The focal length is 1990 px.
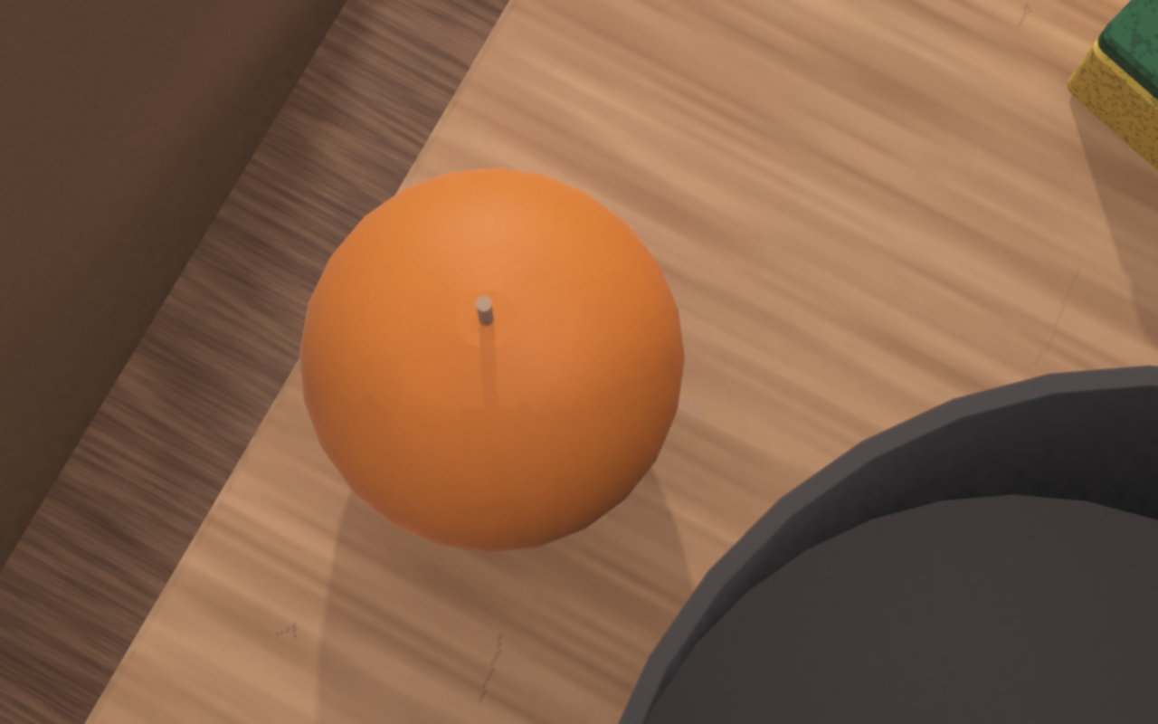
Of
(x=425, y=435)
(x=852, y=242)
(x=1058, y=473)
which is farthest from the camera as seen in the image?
(x=852, y=242)

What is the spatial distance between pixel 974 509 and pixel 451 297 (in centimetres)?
11.6

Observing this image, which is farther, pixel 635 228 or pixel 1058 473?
pixel 635 228

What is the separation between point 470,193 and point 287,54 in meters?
0.94

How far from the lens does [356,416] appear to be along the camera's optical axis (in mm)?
332

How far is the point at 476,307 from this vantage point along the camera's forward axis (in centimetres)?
32.5

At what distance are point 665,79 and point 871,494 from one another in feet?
0.35

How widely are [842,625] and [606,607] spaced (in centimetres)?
4.5

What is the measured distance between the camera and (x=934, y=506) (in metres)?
0.38

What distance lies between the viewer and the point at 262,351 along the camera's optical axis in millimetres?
1261

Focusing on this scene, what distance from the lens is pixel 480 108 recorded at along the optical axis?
15.70 inches

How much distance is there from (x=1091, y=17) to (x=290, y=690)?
20.8 centimetres

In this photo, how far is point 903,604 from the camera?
1.227 ft

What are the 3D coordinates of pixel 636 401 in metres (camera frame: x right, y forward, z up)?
(0.010, 0.334, -0.007)

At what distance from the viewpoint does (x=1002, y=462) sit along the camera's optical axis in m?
0.34

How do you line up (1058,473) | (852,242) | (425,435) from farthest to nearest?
(852,242)
(1058,473)
(425,435)

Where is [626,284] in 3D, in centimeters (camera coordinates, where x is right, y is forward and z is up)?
(0.8, 33.5, 1.3)

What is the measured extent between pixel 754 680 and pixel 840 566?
2.7 cm

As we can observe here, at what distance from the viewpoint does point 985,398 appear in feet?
0.95

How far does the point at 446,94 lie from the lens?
4.262ft

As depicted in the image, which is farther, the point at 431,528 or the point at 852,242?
the point at 852,242

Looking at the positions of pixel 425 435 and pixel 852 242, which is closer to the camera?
pixel 425 435

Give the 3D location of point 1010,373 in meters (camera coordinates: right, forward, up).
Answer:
(0.084, 0.388, -0.002)
